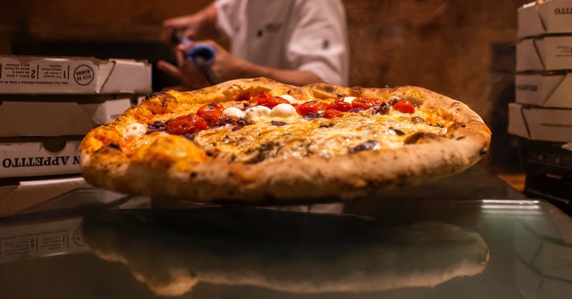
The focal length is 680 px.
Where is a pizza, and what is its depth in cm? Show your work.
Pixel: (283, 143)
Edge pixels: (80, 149), (489, 134)
Span in pixels = sqrt((489 - 80)**2 + (149 - 134)**2) = 409 px
Actual span ~ 32.0 cm
Distance = focal length * actual span / span in pixels = 680 * 32.0 / 409 = 53.2 cm
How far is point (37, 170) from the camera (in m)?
0.69
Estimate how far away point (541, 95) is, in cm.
68.9
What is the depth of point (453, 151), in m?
0.50
